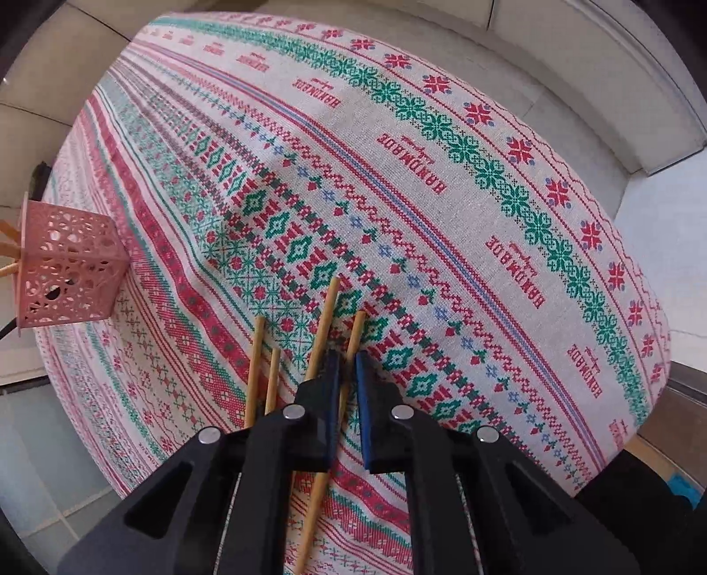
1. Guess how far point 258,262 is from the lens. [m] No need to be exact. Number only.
0.14
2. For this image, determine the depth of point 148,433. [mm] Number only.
165
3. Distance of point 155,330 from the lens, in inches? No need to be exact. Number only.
6
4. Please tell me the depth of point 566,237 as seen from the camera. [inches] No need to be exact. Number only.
4
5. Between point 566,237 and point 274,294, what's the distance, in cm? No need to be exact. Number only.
15
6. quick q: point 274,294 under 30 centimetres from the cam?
Yes
